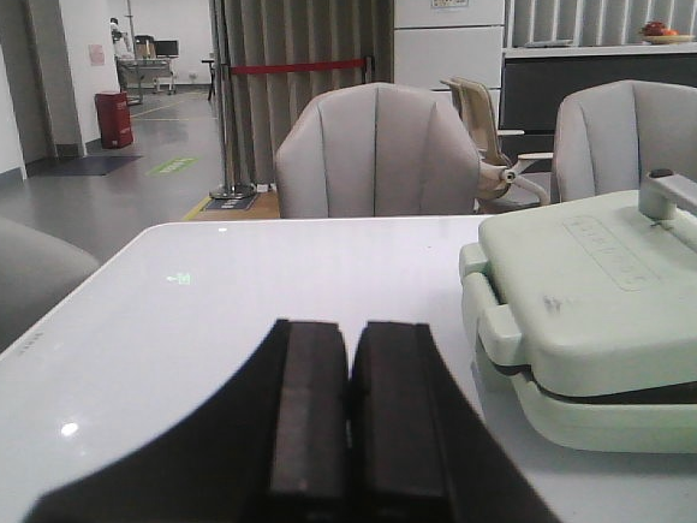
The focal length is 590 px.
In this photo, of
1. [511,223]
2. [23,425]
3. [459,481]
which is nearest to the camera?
[459,481]

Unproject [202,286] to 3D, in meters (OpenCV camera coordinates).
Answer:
(-0.171, 0.029, 0.694)

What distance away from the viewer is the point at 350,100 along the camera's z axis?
141.3 centimetres

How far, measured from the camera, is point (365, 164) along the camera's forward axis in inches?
57.72

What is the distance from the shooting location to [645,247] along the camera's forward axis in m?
0.432

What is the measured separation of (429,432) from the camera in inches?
3.27

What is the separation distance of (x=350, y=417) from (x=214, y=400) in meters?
0.021

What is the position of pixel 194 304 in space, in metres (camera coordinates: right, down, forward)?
(-0.168, 0.047, 0.648)

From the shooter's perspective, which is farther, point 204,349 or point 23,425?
point 204,349

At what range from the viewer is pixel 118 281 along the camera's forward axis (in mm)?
718

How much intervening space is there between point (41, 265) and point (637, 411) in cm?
67.7

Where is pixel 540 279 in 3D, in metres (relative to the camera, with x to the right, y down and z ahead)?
(0.138, 0.013, 0.425)

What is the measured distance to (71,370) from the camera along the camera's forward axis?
20.85 inches

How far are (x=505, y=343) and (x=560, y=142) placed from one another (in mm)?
1071

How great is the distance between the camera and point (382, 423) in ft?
0.276

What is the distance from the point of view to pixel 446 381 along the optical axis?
0.314 ft

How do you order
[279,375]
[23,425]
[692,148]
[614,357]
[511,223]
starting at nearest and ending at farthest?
[279,375], [614,357], [23,425], [511,223], [692,148]

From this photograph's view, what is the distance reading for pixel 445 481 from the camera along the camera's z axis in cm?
7.4

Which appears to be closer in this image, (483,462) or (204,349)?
(483,462)

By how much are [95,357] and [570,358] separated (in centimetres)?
41.4

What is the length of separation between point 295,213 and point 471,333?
3.157 ft

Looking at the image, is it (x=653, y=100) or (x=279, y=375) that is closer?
(x=279, y=375)

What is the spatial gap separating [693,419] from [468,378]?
6.66 inches
